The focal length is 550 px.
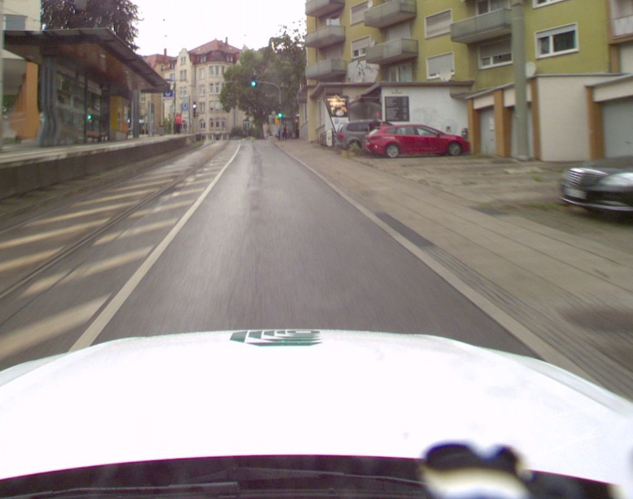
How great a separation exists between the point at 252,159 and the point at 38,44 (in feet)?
32.7

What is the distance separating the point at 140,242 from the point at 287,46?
52.9 meters

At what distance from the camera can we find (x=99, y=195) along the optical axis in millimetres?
11309

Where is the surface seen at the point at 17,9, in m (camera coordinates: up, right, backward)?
(15.48, -20.08, -32.63)

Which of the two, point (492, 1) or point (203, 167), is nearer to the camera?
point (203, 167)

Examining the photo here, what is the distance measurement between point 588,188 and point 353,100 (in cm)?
2909

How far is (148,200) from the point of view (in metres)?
10.6

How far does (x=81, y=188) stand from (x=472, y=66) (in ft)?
88.3

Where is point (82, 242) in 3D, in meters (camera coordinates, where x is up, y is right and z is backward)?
(0.08, -3.02, -6.95)

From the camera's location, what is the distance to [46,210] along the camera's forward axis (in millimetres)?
9307

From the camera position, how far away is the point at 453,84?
33059 mm

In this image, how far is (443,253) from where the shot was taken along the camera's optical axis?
6637 millimetres

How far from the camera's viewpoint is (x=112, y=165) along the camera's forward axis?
18.2m

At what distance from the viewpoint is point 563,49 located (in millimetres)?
28179

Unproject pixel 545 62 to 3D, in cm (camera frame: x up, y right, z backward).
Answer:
(981, 1219, -2899)

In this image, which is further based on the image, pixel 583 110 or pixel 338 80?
pixel 338 80

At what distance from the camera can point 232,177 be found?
15.8 metres

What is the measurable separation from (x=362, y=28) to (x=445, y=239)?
37.3m

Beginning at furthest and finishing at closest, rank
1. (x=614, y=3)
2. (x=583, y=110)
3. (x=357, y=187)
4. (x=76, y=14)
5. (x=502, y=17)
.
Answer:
(x=76, y=14) > (x=502, y=17) > (x=614, y=3) > (x=583, y=110) > (x=357, y=187)

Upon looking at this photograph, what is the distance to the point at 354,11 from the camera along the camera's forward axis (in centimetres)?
4131

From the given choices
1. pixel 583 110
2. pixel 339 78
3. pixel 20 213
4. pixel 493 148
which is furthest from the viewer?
pixel 339 78

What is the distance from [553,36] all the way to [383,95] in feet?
31.7

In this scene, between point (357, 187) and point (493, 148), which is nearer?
point (357, 187)
